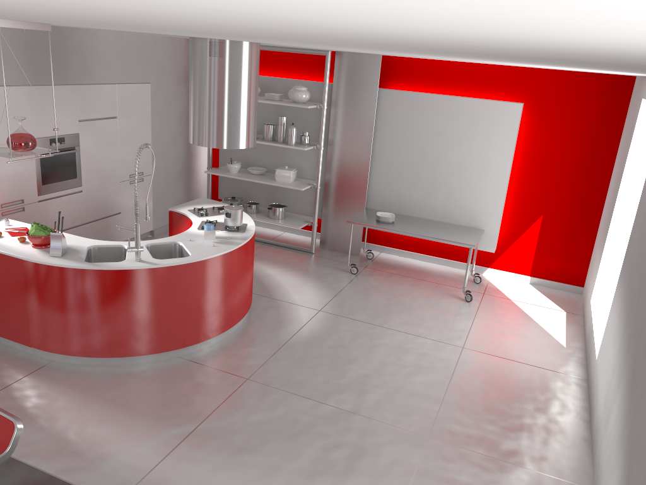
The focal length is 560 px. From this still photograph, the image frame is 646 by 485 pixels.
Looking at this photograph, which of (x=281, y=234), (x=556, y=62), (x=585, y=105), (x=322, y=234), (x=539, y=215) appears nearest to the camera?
(x=556, y=62)

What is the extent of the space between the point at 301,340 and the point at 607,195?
13.1 ft

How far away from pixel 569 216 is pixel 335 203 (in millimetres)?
2914

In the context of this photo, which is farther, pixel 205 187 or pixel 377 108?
pixel 205 187

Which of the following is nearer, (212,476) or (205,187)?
(212,476)

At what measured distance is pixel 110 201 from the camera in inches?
267

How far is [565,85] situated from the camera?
6400 millimetres

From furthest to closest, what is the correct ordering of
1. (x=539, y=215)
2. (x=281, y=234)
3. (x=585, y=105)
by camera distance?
(x=281, y=234), (x=539, y=215), (x=585, y=105)

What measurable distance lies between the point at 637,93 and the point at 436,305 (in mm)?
3008

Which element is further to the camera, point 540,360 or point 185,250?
point 540,360

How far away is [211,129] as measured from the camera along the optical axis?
5107 mm

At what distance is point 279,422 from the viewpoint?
4.06 metres

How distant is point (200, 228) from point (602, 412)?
12.1ft

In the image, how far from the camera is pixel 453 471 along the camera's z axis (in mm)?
3725

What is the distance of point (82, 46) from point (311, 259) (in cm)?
360

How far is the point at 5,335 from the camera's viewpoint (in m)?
4.67

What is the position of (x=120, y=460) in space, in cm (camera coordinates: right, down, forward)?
(-129, 139, 357)

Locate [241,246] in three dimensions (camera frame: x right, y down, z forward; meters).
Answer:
(-0.74, 0.04, 5.04)

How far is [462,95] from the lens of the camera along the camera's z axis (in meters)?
6.87

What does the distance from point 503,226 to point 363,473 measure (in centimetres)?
436

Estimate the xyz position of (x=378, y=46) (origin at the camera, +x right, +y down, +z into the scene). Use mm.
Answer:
(229, -804, 2296)

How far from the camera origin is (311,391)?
4.46 meters

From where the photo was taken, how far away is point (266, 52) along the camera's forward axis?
771 centimetres
